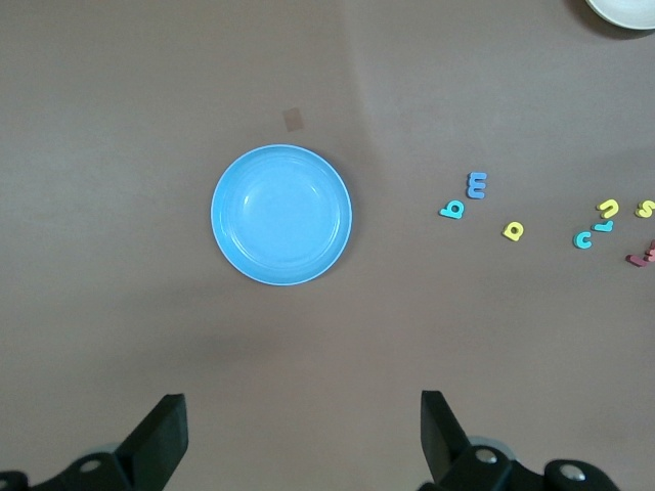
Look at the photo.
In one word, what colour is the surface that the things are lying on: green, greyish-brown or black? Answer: Greyish-brown
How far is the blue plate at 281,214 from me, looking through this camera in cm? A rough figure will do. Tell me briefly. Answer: The blue plate at 281,214 sits about 57 cm away.
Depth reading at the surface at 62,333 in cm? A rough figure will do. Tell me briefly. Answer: It's roughly 61 cm from the lens.
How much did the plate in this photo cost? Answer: Can't tell from the photo.
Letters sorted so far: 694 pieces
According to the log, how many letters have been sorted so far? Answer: 694 pieces
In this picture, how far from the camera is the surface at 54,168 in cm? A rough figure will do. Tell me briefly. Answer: Estimated at 57 cm.
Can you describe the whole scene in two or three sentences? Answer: A blue plate sits on a plain surface, with small colourful letter-shaped pieces scattered to its right. Part of a white dish shows in the top right corner. Two black gripper fingers reach in from the bottom edge.
